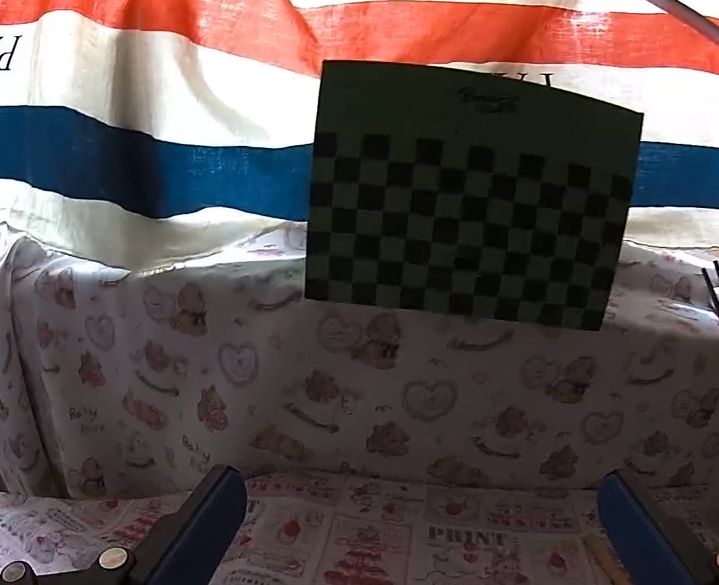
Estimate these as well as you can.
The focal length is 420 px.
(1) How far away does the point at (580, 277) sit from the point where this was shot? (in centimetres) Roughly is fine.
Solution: 21 centimetres
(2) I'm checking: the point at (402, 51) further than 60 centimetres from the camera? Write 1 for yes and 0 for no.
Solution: 0
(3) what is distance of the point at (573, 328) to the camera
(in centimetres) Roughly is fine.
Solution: 22 centimetres
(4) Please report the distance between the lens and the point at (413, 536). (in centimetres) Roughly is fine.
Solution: 23 centimetres
